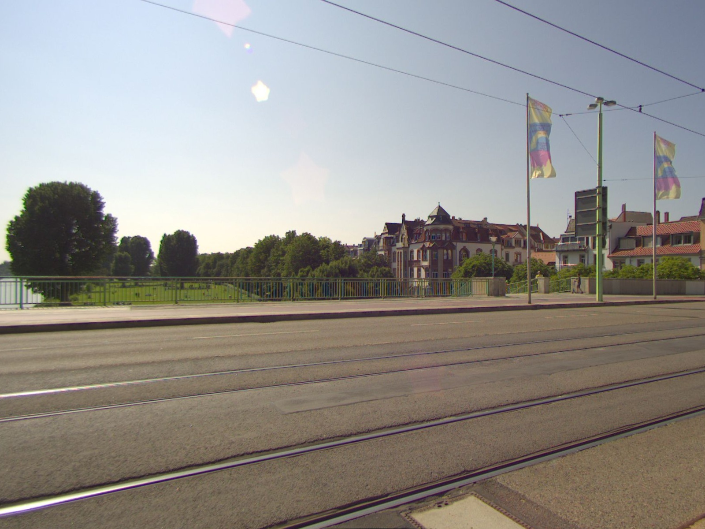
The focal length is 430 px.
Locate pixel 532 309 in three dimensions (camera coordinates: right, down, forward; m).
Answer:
(7.39, 1.77, 17.39)

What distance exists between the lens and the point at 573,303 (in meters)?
21.4

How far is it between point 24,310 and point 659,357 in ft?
54.2

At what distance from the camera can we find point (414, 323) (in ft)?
39.9

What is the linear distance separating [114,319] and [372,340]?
8.05m

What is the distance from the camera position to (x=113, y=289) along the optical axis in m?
17.0

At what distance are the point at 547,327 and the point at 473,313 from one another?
5171mm

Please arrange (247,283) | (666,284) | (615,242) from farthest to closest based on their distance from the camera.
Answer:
1. (615,242)
2. (666,284)
3. (247,283)

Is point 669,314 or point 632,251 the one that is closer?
point 669,314

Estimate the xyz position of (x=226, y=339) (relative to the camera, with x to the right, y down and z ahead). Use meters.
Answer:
(-2.62, 1.52, 9.26)

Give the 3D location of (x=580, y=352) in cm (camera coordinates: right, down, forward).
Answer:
(398, 149, 733)

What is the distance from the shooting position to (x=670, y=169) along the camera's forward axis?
2529 centimetres

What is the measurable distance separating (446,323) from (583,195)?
55.6ft

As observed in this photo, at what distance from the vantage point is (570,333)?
964 cm

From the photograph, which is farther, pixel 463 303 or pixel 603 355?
pixel 463 303

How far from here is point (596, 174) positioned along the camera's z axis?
76.1 feet

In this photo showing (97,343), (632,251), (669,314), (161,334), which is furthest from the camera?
(632,251)

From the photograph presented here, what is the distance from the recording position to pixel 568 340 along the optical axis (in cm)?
856

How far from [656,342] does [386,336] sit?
5.52m

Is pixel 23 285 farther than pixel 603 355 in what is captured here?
Yes

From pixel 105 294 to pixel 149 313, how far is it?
16.8ft

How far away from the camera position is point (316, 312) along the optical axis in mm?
15165

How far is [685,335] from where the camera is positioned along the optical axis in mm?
9161
